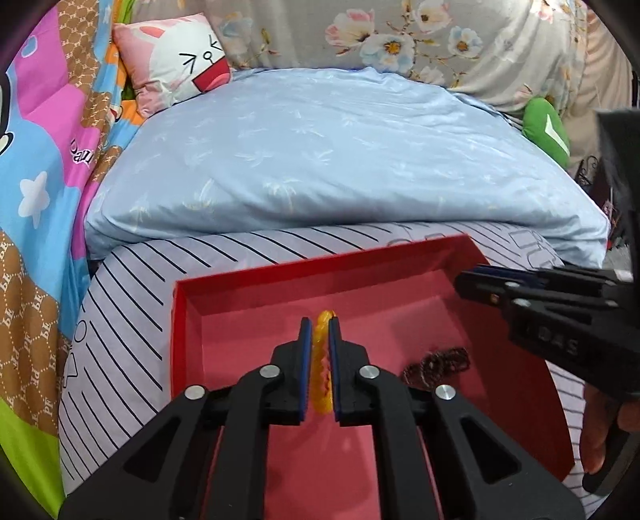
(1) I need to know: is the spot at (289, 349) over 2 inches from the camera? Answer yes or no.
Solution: Yes
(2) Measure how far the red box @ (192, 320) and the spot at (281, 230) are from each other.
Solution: About 5.0 inches
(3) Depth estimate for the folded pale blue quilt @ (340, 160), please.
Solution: About 11.2 inches
